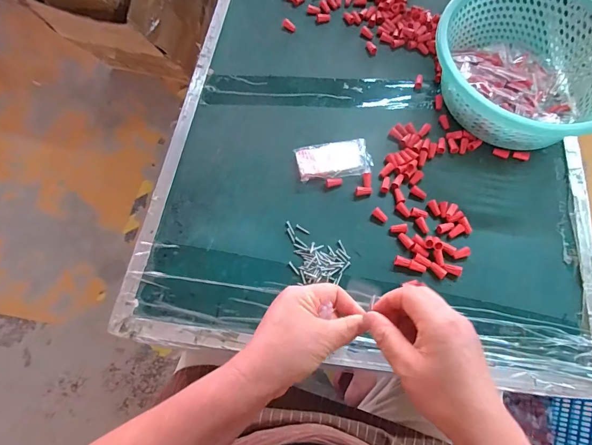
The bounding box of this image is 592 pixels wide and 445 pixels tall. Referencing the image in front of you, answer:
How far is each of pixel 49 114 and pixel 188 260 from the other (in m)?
1.390

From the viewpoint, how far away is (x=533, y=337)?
0.432 metres

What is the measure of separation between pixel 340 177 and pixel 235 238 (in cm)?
16.6

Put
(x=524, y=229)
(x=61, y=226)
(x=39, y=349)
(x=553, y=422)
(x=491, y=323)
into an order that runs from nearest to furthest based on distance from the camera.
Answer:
1. (x=491, y=323)
2. (x=524, y=229)
3. (x=553, y=422)
4. (x=39, y=349)
5. (x=61, y=226)

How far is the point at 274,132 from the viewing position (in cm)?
55.1

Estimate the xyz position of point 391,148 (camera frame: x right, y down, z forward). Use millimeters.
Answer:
(142, -109, 535)

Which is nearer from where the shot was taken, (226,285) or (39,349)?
(226,285)

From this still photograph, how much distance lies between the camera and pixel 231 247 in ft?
1.604

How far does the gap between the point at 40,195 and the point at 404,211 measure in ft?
4.593

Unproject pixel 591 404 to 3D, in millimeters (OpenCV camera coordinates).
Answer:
(791, 486, 920)

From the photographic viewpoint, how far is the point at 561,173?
0.513m

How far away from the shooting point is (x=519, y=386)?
1.345 ft

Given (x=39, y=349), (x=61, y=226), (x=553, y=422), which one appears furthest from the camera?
(x=61, y=226)

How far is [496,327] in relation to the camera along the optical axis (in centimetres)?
43.6

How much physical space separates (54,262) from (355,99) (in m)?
1.196

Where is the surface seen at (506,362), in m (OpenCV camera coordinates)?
(0.252, 0.168, 0.421)

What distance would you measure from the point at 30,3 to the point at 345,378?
1347 millimetres

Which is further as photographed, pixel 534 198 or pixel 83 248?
pixel 83 248

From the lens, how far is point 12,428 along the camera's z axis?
3.668 ft

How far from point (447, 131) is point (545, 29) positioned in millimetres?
246

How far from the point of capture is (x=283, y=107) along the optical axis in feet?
1.878

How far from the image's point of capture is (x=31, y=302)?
1.246 meters
